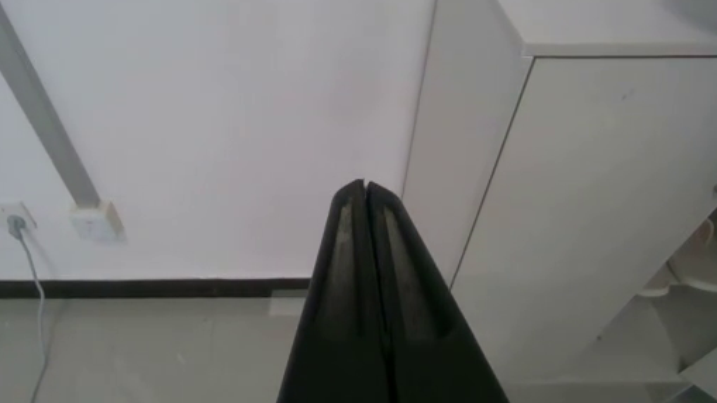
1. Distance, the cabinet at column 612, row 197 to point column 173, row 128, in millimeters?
674
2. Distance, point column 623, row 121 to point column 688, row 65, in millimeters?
61
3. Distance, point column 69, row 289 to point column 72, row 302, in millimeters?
47
